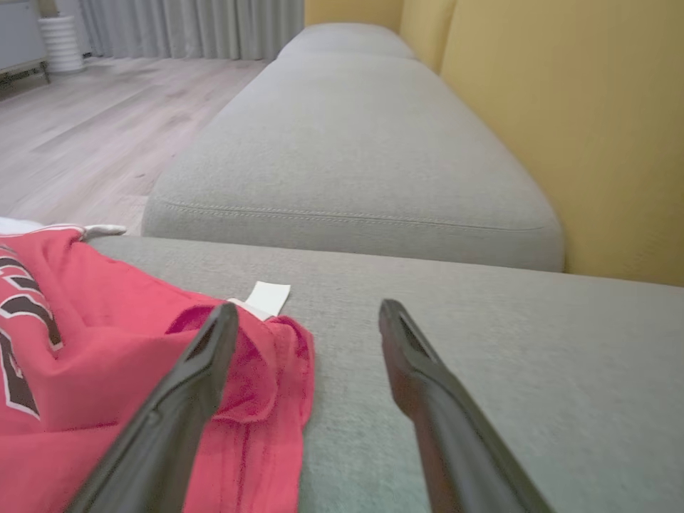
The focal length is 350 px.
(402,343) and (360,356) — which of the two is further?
(360,356)

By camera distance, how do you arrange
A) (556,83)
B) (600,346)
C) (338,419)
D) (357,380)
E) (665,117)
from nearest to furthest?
(338,419)
(357,380)
(600,346)
(665,117)
(556,83)

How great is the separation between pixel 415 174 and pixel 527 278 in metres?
0.220

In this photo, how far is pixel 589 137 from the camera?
0.485 m

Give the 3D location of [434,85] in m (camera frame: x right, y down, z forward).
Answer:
(0.225, -0.420, 0.928)

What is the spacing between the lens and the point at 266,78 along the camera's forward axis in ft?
2.932

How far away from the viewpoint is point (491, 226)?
437 millimetres

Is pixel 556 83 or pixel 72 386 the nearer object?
pixel 72 386

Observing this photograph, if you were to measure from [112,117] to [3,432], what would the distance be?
1.998m

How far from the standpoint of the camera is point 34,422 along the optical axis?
0.139m

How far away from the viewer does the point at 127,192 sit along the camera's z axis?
3.599 ft

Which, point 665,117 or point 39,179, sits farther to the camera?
point 39,179

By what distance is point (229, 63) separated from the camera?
2917 millimetres

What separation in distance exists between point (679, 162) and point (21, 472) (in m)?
0.542

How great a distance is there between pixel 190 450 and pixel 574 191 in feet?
1.835

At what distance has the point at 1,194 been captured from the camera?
1.035 m

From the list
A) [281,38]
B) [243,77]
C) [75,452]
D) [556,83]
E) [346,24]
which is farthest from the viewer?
[281,38]

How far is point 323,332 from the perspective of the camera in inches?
8.31

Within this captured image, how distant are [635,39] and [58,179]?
1500 mm

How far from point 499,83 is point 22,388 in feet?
2.951

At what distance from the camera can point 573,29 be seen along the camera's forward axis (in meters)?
0.551

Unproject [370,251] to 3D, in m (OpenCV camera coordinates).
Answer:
(0.032, -0.006, 0.423)

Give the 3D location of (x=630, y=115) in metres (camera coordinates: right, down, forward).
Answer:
(0.319, -0.155, 0.427)
